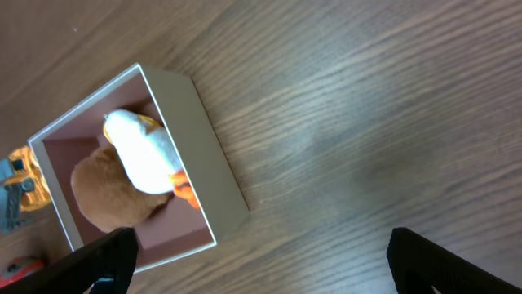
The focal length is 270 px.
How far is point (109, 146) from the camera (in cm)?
33.7
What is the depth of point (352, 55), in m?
0.279
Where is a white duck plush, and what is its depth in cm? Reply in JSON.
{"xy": [139, 137], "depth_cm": 29.5}
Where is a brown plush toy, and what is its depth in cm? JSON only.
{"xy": [117, 207], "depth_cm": 30.6}
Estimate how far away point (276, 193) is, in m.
0.321
